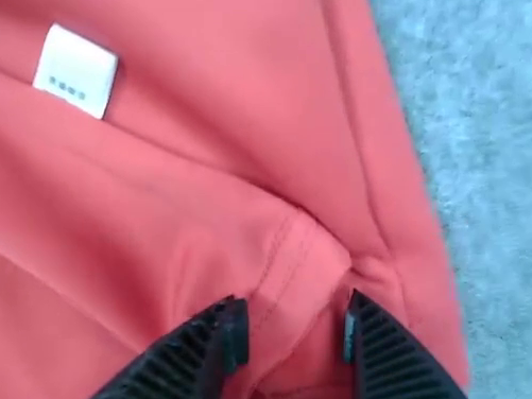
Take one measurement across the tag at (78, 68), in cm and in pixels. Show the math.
True size: about 1.7 cm
Opposite edges: (63, 99), (92, 41)
Apparent size = sqrt((92 - 63)^2 + (99 - 41)^2) = 65 px
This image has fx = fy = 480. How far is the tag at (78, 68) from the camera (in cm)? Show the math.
Distance = focal length * true size / apparent size = 480 * 1.7 / 65 = 12.6 cm
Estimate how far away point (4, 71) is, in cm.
12.2
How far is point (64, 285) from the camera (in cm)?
13.4
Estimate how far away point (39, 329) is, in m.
0.146
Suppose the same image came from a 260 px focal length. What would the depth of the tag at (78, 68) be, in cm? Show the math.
Distance = focal length * true size / apparent size = 260 * 1.7 / 65 = 6.8 cm
